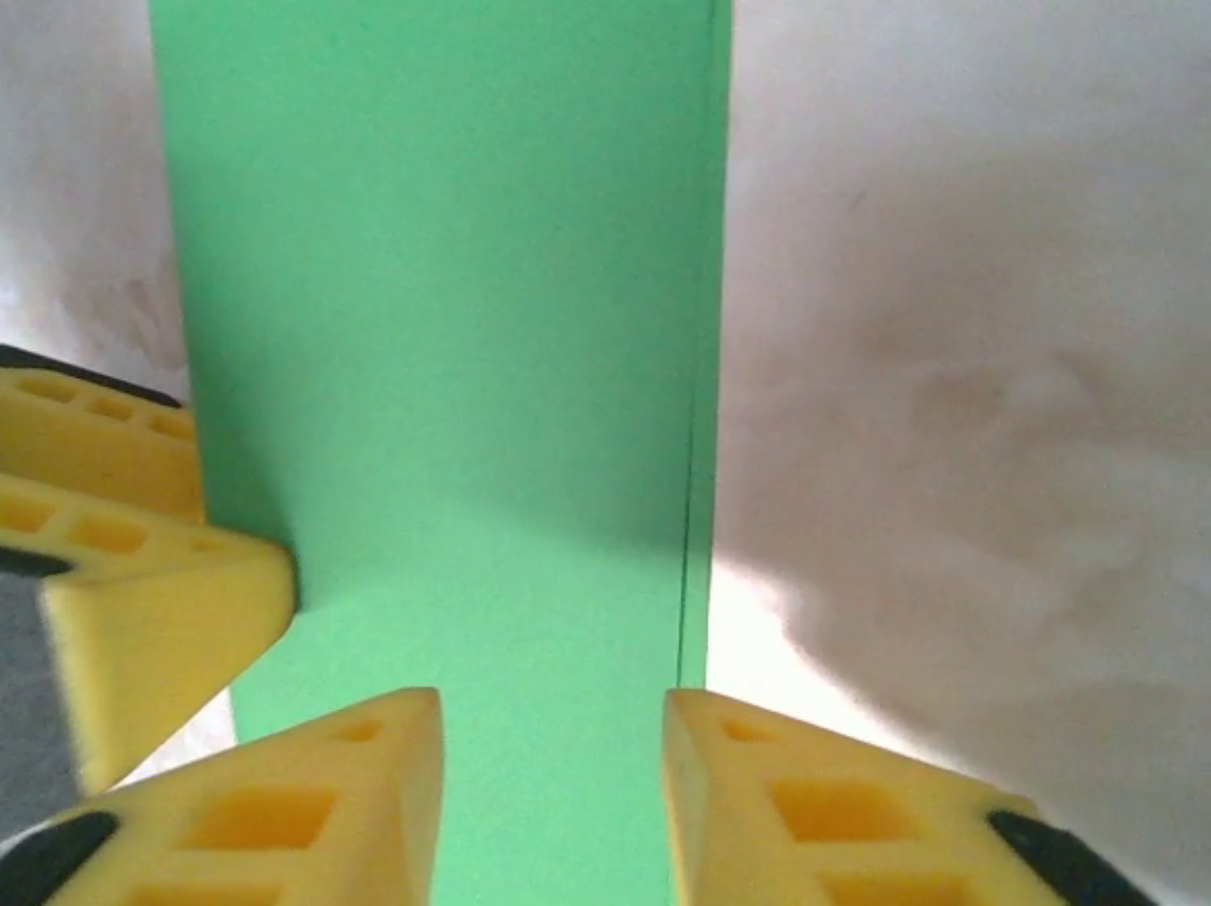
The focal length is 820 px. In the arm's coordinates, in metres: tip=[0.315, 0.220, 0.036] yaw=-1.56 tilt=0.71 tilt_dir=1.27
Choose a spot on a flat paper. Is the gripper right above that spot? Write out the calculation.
Flat paper: at (446, 331)
Going straight down, the gripper lands at: (663, 647)
Gap right in the image ≈ -0.033 m
Gap up in the image ≈ 0.040 m
Image right, in the arm's axes = (cos(yaw), sin(yaw)) = (cos(-1.56), sin(-1.56)) = (0.011, -1.000)
Image up, in the arm's axes = (-sin(yaw), cos(yaw)) = (1.000, 0.011)
Move = gap right × image right + gap up × image up = -0.033 × (0.011, -1.000) + 0.040 × (1.000, 0.011) = (0.040, 0.033) m
Goal = tip + move = (0.315, 0.220) + (0.040, 0.033) = (0.355, 0.253) m
Distance to move = √(0.040² + 0.033²) = 0.052 m
Lined up (within 0.02 m)? 0.052 ≥ 0.02, so no
